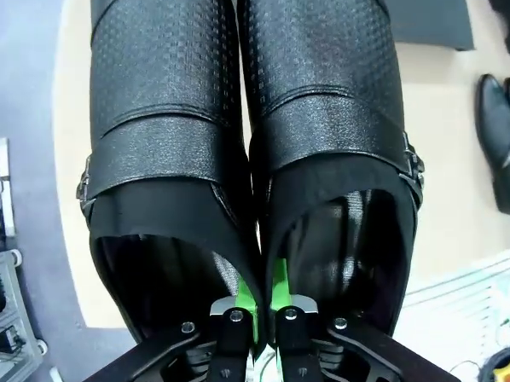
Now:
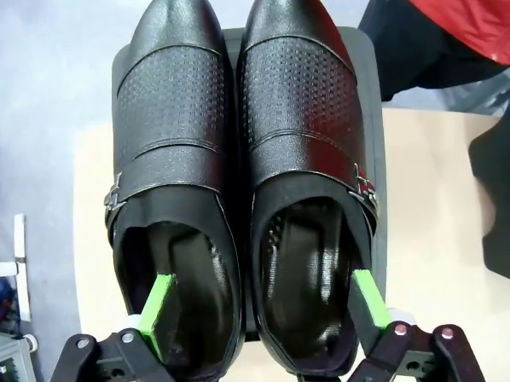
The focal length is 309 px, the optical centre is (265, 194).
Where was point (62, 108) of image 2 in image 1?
[40, 39]
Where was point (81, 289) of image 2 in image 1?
[56, 76]
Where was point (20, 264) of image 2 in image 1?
[4, 182]
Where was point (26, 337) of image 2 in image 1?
[11, 251]
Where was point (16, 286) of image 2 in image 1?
[1, 204]
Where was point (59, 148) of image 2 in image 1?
[38, 73]
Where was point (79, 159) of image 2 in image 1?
[64, 4]
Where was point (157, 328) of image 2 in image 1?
on the gripper
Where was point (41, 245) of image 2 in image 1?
[23, 161]
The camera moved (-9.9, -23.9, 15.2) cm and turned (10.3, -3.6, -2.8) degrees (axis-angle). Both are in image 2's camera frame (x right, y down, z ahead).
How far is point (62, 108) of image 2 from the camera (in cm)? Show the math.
Same point in image 1: (40, 39)
Lens distortion: too large to triangulate
Depth ≈ 126.6 cm
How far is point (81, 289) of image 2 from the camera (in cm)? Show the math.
Same point in image 1: (56, 76)
Lens distortion: too large to triangulate
Depth ≈ 29.4 cm
